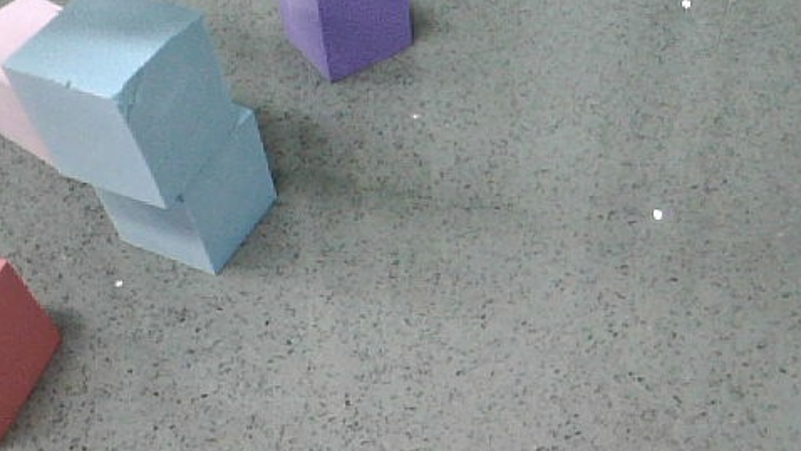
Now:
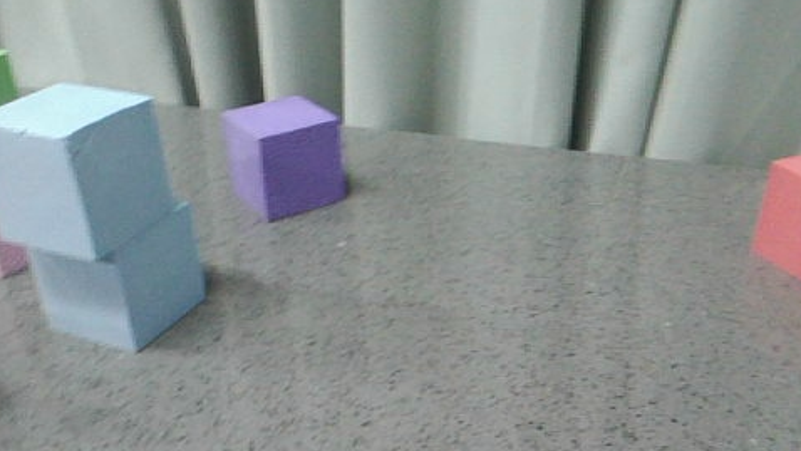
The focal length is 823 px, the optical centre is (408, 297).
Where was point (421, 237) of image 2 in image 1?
[503, 104]
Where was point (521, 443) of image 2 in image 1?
[622, 400]
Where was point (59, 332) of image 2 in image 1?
[132, 246]
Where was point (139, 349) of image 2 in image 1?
[219, 271]
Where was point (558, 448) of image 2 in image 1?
[660, 407]
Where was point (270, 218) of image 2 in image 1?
[333, 79]
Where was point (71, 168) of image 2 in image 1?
[127, 126]
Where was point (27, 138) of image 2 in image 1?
[75, 91]
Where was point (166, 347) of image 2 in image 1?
[245, 267]
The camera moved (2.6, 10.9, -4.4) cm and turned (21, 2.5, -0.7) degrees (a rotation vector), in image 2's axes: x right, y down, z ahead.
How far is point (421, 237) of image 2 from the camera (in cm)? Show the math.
In image 1: (503, 104)
Lens distortion: small
Without the rotation = (503, 104) rotated by (-21, -2.5, 0.7) degrees = (466, 411)
Parallax in y = 411 - 237 = 174 px
Pixels from centre = 411 - 297 = 114 px
Depth = (focal length * move down - pixels from centre * move ahead) / parallax = (823 * 10.9 - 114 * (-4.4)) / 174 = (8970.7 - (-501.6)) / 174 = 9472.3 / 174 = 54.4 cm
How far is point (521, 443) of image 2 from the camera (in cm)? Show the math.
In image 1: (622, 400)
Lens distortion: small
Without the rotation = (622, 400) rotated by (-21, -2.5, 0.7) degrees = (604, 737)
Parallax in y = 737 - 443 = 294 px
Pixels from centre = 737 - 297 = 440 px
Depth = (focal length * move down - pixels from centre * move ahead) / parallax = (823 * 10.9 - 440 * (-4.4)) / 294 = (8970.7 - (-1936)) / 294 = 10906.7 / 294 = 37.1 cm
